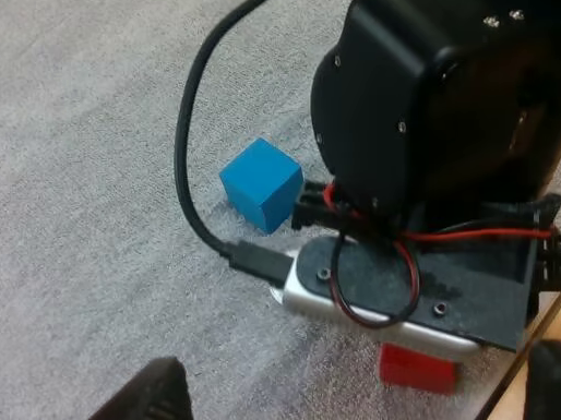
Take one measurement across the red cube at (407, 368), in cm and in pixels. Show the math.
Real size ≈ 4.2 cm
Edge pixels: (378, 362), (456, 379)
Size in pixels = sqrt((456 - 378)^2 + (379 - 362)^2) = 80 px
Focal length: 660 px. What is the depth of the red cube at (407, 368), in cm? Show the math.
Distance = focal length * real size / size in pixels = 660 * 4.2 / 80 = 34.6 cm
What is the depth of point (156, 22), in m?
0.569
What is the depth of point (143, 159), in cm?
49.3
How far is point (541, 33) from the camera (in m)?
0.198
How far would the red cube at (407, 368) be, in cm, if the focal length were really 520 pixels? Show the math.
Distance = focal length * real size / size in pixels = 520 * 4.2 / 80 = 27.3 cm
